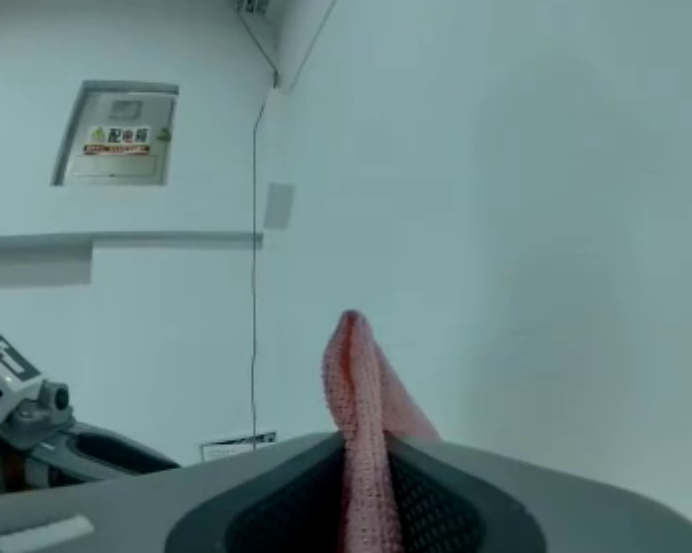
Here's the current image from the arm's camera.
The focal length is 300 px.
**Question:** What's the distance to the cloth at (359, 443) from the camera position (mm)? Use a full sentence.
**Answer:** The cloth at (359, 443) appears at a camera distance of 86 millimeters.

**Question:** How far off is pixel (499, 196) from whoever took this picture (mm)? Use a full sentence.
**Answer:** From the lens, pixel (499, 196) is about 393 millimeters away.

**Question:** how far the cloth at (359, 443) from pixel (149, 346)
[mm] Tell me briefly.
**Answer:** Straight-line distance, the cloth at (359, 443) to pixel (149, 346): 1195 millimeters.

